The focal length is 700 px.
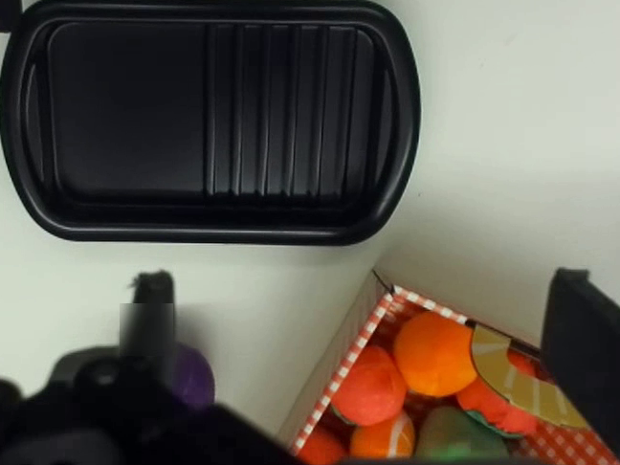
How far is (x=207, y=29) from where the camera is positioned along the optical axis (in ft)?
1.402

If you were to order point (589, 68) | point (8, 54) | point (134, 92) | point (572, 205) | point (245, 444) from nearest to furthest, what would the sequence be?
point (245, 444) → point (8, 54) → point (134, 92) → point (589, 68) → point (572, 205)

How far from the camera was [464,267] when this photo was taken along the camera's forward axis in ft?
1.660

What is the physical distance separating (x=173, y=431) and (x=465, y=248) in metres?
0.427

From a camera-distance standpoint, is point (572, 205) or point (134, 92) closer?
point (134, 92)

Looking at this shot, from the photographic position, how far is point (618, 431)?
140 millimetres

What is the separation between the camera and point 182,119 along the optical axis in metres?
0.447

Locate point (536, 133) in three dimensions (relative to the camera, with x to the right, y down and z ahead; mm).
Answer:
(145, -65, 479)

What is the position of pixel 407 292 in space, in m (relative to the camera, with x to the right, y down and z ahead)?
(0.052, 0.033, 0.398)

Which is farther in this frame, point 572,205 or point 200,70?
point 572,205

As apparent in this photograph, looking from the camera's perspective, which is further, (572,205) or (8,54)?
(572,205)

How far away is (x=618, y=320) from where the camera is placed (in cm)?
14.2

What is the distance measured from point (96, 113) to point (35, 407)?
0.359m

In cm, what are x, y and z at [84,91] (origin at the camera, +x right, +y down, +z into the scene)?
(-14.4, -9.1, 43.3)

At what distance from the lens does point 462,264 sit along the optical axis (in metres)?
0.505

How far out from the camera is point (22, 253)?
471 millimetres

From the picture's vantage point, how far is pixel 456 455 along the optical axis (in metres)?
0.482

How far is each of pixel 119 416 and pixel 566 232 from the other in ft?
1.477

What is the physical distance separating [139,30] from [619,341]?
0.359 meters

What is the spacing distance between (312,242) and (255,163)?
0.064m

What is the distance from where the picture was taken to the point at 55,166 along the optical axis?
1.467ft

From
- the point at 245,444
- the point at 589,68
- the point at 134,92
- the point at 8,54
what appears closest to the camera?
the point at 245,444

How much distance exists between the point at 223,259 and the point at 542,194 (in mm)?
219
